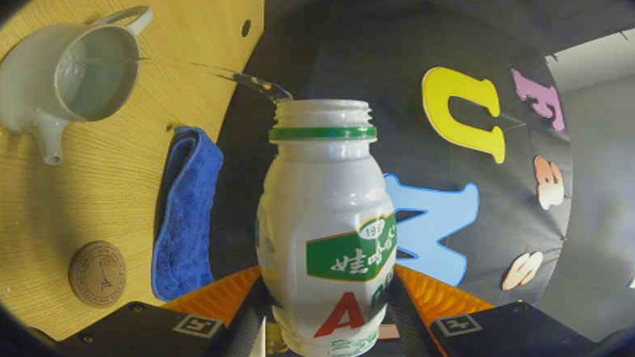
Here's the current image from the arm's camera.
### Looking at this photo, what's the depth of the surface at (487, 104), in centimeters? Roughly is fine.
51

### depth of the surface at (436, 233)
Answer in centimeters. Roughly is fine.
55

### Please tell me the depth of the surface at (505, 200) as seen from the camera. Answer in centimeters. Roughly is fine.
55

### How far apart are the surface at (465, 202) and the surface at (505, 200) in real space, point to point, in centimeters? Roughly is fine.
17

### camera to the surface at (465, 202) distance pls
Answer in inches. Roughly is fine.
21

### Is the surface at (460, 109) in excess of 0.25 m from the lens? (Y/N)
Y

